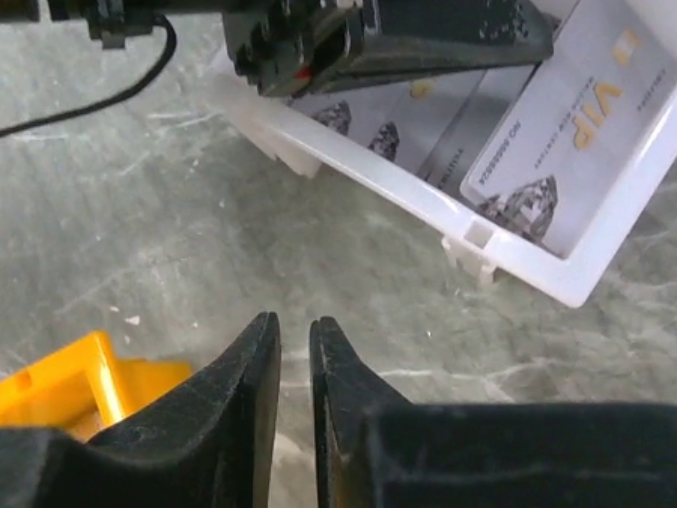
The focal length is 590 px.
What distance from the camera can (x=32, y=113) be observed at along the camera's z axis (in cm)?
32.3

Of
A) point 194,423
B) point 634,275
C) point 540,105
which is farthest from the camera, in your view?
point 634,275

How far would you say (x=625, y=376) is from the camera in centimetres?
23.5

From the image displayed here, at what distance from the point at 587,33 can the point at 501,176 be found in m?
0.064

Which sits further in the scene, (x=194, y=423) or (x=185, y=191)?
(x=185, y=191)

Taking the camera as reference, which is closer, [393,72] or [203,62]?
[393,72]

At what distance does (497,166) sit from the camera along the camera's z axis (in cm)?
20.7

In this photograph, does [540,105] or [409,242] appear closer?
[540,105]

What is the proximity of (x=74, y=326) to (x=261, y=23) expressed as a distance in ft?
0.658

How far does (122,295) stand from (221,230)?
6.1 centimetres

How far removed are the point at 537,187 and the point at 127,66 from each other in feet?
0.733

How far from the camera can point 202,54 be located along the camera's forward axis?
30.2 centimetres

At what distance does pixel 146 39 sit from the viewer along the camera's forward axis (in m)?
0.312

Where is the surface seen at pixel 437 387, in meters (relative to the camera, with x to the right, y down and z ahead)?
(0.041, 0.056, 0.251)

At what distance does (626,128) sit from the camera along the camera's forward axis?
221 millimetres

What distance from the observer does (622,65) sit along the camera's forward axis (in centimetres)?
22.1

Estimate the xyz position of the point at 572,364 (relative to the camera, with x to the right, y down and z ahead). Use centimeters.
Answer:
(9.4, 4.4, 24.0)

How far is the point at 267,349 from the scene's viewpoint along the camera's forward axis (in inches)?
4.86

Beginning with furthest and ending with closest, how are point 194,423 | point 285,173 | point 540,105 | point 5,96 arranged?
1. point 5,96
2. point 285,173
3. point 540,105
4. point 194,423

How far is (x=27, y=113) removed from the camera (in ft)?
1.060

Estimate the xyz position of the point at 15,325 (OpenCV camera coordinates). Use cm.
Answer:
(-17.0, 3.8, 30.4)

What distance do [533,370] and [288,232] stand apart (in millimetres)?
123

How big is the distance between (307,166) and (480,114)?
0.077m
